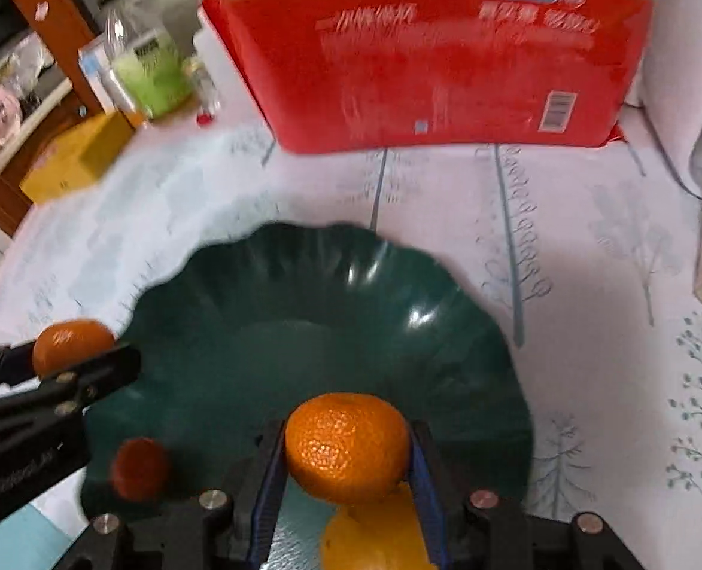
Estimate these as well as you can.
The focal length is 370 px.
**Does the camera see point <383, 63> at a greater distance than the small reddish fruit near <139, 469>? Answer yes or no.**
yes

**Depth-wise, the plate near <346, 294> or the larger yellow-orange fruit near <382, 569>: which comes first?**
the larger yellow-orange fruit

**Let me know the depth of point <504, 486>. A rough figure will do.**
12cm

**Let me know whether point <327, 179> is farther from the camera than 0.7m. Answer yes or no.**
no

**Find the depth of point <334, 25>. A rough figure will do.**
17cm

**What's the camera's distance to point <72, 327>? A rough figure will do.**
13cm

